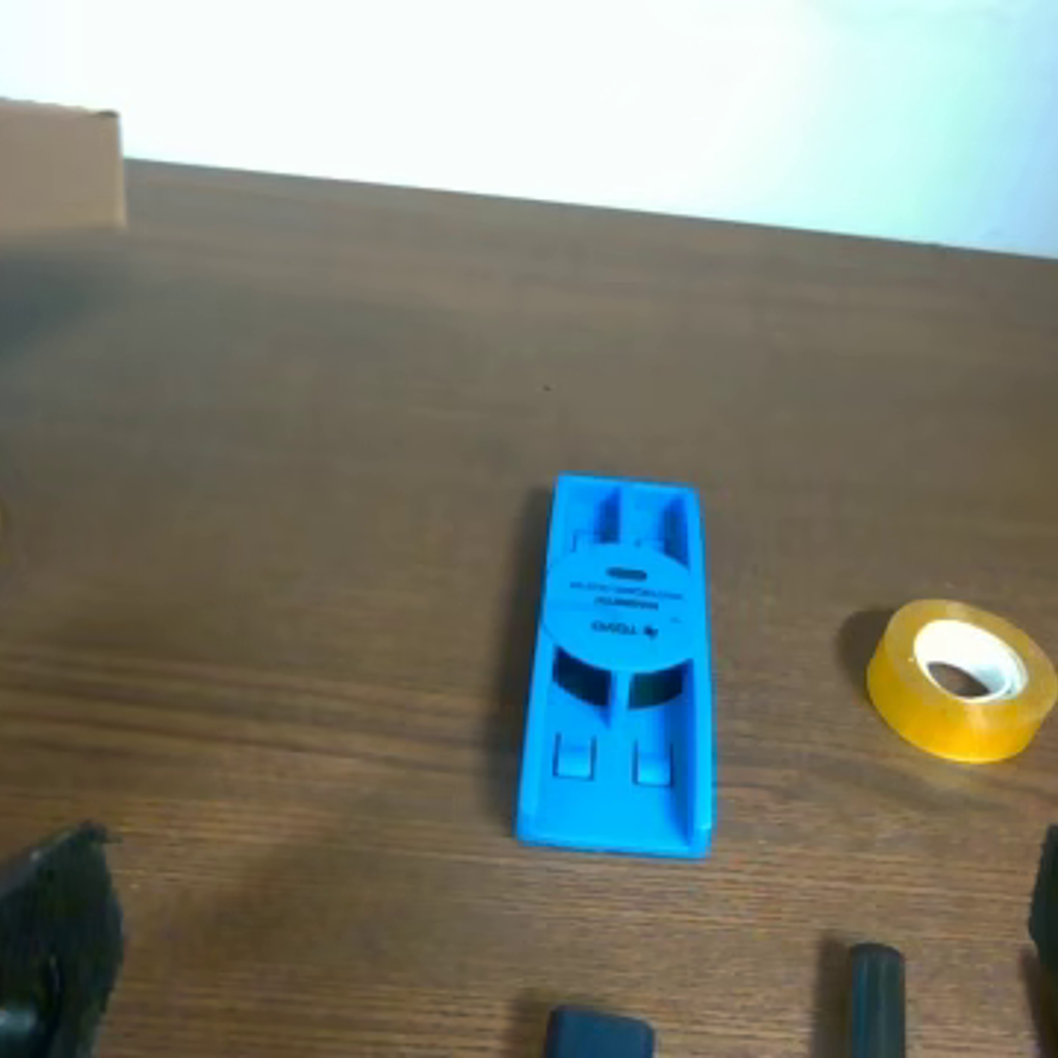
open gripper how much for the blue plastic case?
~52 millimetres
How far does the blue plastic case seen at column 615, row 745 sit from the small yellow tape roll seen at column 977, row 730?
~111 millimetres
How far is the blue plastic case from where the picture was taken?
~277 millimetres
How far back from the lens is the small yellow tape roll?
~290 millimetres
